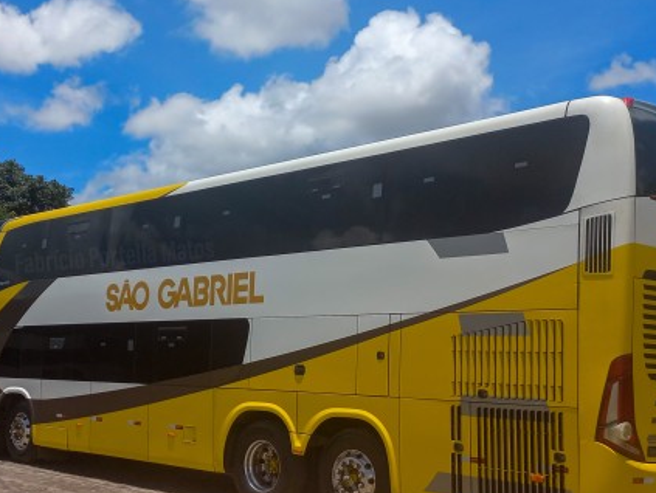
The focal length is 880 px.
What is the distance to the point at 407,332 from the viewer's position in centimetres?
857

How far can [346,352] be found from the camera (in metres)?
9.08

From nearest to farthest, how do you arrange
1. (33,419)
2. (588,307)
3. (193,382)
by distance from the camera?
(588,307)
(193,382)
(33,419)

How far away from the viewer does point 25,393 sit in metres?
13.6

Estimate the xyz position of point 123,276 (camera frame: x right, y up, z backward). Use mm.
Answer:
(-2788, -414, -11986)

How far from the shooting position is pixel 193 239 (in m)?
11.1

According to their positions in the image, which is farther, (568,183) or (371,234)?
(371,234)

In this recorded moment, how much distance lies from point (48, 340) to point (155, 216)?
121 inches

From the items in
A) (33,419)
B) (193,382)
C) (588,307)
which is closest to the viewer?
(588,307)

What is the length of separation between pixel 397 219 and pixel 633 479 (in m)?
3.32

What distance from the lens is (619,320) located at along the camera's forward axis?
705 cm

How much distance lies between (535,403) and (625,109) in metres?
2.58

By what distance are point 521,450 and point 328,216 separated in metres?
3.35

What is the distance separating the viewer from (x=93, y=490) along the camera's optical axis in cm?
1121

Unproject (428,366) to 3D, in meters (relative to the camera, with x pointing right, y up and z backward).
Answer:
(0.96, -1.14, -8.34)

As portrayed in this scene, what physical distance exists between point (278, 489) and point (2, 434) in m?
6.74

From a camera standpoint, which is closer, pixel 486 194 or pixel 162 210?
pixel 486 194

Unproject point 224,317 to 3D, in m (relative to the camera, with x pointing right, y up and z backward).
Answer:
(-1.24, -0.85, -10.52)

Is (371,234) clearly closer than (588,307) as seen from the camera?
No

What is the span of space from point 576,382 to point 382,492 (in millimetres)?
2467

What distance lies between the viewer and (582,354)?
7.20 m

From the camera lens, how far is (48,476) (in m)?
12.5

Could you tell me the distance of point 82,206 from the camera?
42.3 ft
